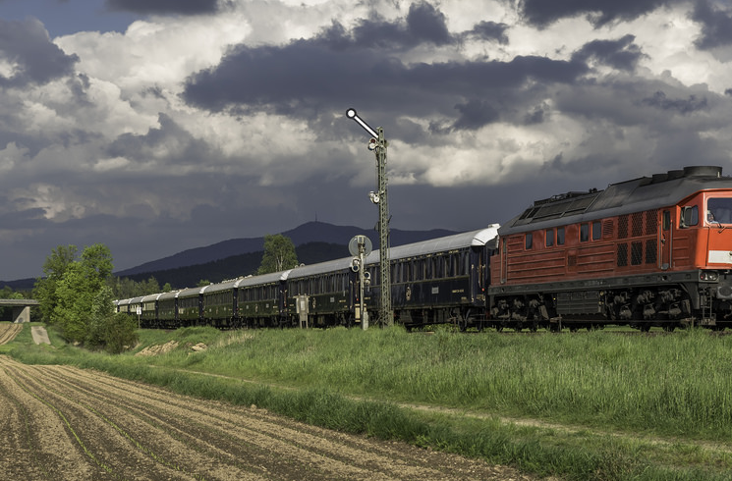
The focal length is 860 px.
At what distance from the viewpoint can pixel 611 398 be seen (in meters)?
14.2

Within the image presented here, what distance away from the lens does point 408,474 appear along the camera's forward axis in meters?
10.3

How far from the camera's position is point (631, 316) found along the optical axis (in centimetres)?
2537

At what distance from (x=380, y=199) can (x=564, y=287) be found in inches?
326

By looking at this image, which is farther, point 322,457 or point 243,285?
point 243,285

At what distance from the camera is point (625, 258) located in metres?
25.1

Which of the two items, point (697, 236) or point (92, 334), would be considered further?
point (92, 334)

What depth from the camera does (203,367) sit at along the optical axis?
1292 inches

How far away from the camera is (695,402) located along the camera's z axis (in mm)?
13154

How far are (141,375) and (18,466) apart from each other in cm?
1903

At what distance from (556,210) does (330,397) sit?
1603 centimetres

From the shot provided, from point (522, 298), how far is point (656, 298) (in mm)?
7795

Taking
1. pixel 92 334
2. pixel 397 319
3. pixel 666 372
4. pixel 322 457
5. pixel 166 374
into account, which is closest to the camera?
pixel 322 457

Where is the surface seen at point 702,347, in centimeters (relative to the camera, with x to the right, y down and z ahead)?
(709, 227, 1794)

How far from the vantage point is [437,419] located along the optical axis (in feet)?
48.0

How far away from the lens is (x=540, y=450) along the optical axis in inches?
424

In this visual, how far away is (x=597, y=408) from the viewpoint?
14244mm

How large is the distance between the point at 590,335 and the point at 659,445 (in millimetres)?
11032

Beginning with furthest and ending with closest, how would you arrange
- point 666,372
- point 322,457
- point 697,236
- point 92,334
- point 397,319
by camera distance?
point 92,334 → point 397,319 → point 697,236 → point 666,372 → point 322,457

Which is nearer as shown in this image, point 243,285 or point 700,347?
point 700,347

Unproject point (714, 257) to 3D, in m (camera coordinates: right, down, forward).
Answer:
(9.13, 0.45, 22.27)

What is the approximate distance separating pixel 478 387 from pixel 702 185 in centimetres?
997

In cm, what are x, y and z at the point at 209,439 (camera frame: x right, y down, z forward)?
(-243, 310, 1331)
